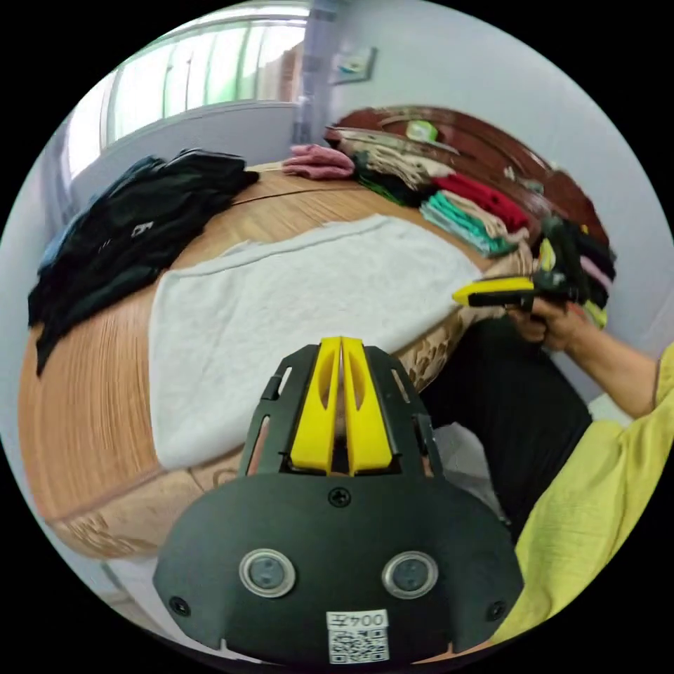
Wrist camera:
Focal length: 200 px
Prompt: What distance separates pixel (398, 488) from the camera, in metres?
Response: 0.049 metres.

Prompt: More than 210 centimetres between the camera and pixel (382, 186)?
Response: No.

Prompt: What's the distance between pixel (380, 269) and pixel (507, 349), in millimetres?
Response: 373 millimetres.

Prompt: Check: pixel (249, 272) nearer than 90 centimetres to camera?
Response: Yes.

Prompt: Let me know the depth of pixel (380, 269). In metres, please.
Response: 0.457 metres.

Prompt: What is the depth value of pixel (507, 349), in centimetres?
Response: 37.7 centimetres.

